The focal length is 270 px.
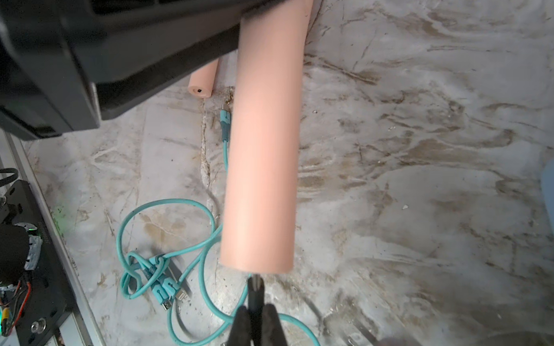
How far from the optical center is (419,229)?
0.647 ft

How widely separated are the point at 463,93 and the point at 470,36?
0.047 metres

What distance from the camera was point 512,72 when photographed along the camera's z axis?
0.677ft

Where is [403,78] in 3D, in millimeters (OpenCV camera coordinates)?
(102, -73, 228)

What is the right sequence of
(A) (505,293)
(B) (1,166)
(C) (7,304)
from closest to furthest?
(A) (505,293), (C) (7,304), (B) (1,166)

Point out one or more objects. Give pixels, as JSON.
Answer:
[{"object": "tangled teal cable", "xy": [194, 260]}]

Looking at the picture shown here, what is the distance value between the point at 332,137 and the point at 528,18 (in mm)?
161

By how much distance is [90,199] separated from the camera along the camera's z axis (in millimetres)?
299

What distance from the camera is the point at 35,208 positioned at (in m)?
0.318

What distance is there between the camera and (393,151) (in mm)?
215

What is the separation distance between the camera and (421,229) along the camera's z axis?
0.196 meters

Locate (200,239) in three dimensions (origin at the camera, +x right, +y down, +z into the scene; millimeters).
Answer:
(-71, 57, 244)

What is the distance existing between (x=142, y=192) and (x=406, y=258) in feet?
0.820

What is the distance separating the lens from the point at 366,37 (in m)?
0.248

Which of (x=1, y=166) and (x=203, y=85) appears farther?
(x=1, y=166)

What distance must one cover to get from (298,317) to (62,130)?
0.606 ft

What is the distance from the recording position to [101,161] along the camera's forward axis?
310 millimetres

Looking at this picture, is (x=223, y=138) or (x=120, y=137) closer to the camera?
(x=223, y=138)
